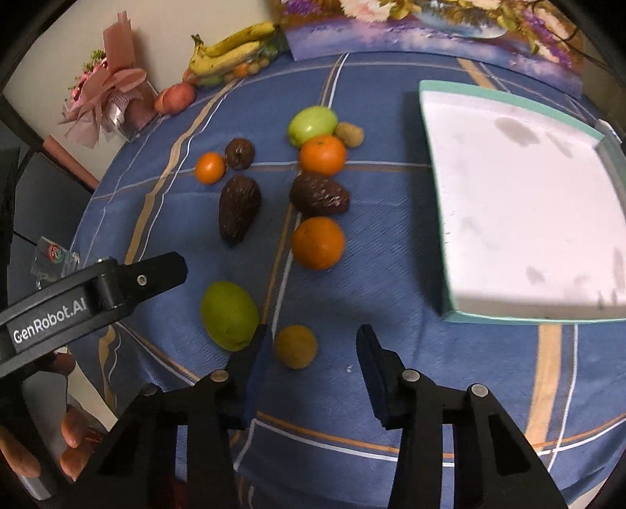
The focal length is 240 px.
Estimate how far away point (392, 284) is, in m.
0.15
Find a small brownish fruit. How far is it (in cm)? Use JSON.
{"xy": [294, 346], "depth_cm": 13.9}
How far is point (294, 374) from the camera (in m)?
0.15
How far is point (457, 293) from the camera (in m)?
0.14
